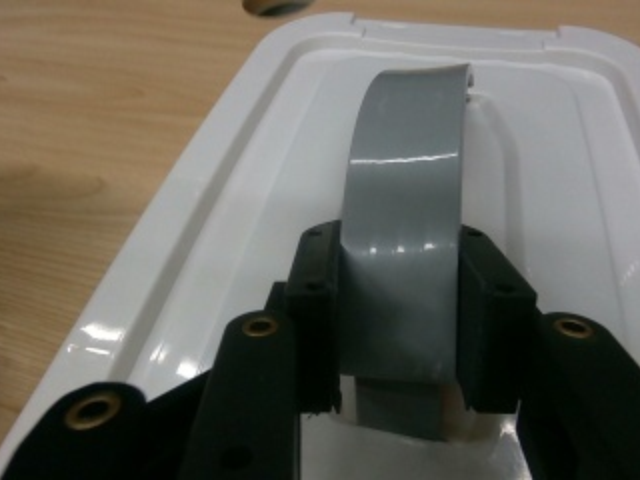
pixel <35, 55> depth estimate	11 in.
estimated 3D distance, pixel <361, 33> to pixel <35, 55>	8 in.
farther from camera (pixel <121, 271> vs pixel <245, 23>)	Pixel <245, 23>.
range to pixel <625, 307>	5 in.
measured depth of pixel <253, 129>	8 in.
